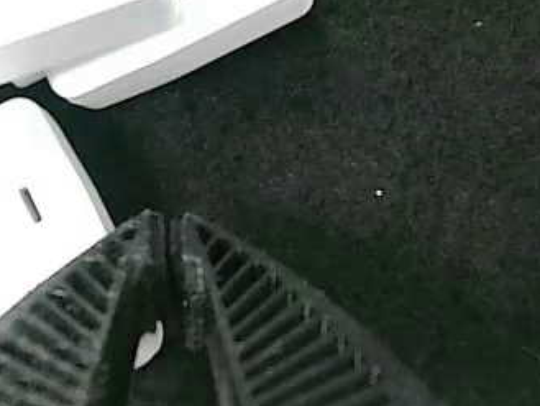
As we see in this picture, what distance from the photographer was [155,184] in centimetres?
13.9

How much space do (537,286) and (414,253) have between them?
0.075 ft

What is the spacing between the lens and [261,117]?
142 millimetres

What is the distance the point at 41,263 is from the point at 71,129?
0.031 metres

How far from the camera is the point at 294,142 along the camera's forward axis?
142 mm

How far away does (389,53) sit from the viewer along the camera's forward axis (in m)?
0.144

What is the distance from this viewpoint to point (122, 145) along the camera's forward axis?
0.458 ft

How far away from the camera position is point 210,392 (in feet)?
0.452

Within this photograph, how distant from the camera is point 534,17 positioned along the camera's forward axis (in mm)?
146

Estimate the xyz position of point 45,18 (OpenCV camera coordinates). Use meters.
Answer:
(-0.034, -0.028, 0.109)

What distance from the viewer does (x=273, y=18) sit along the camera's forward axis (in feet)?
0.433

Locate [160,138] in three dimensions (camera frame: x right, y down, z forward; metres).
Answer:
(-0.021, -0.012, 0.140)

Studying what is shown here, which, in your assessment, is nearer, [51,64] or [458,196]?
[51,64]

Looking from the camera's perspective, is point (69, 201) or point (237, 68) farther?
point (237, 68)

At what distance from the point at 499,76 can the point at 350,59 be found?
0.094 feet

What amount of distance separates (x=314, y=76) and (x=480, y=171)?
3.6cm

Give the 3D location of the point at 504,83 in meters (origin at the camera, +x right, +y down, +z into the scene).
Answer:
(0.045, -0.023, 0.145)

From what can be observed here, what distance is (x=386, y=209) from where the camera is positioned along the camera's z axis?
0.141m

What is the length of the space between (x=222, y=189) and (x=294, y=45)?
3.1 centimetres

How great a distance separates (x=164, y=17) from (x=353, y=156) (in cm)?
4.5

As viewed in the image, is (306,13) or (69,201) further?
(306,13)
